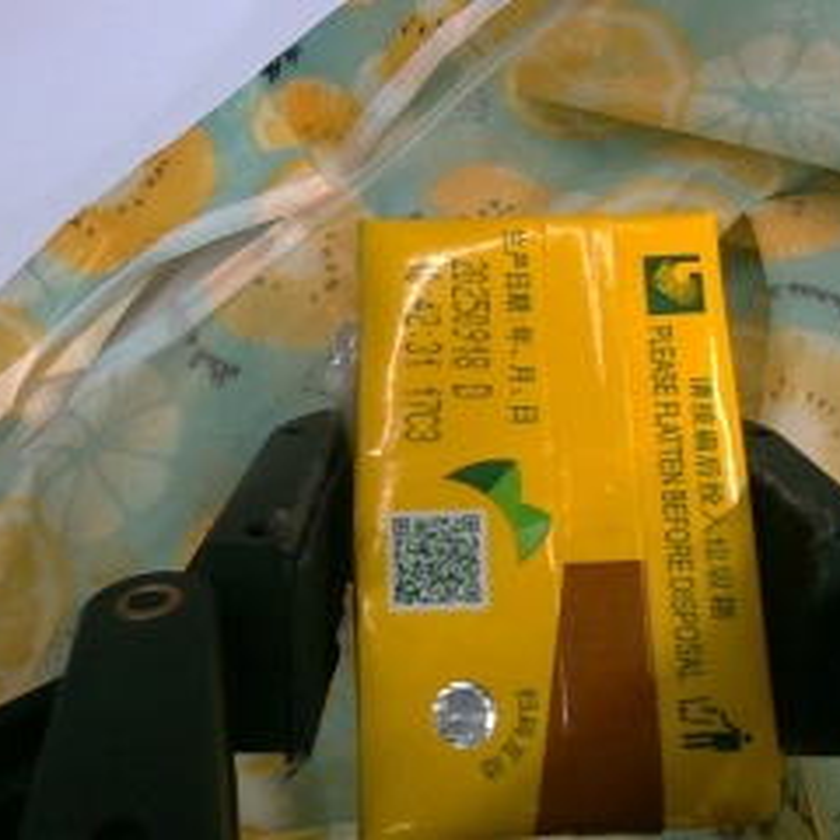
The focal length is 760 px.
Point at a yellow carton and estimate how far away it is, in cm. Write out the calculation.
Location: (551, 509)
Endpoints: (356, 532), (752, 520)
Size in pixels = √((752 − 356)² + (532 − 520)²) = 396 px
Real size ≈ 4.2 cm
Distance = focal length × real size / size in pixels = 760 × 4.2 / 396 = 8.1 cm
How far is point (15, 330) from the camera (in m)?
0.17
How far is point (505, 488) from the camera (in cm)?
8.1
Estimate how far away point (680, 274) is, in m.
0.09
